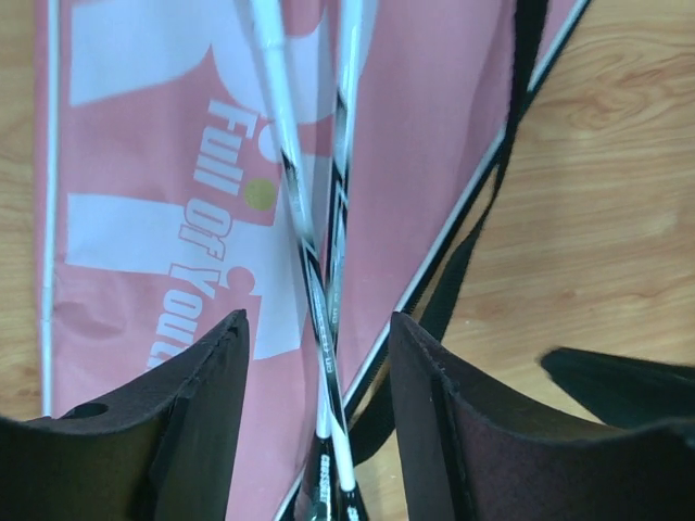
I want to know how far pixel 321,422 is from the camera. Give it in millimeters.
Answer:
around 210 mm
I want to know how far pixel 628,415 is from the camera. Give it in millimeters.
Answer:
around 177 mm
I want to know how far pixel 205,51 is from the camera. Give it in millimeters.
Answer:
around 155 mm
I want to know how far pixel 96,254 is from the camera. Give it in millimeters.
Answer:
around 169 mm
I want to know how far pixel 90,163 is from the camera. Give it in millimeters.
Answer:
around 160 mm
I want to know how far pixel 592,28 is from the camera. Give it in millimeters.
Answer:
around 218 mm
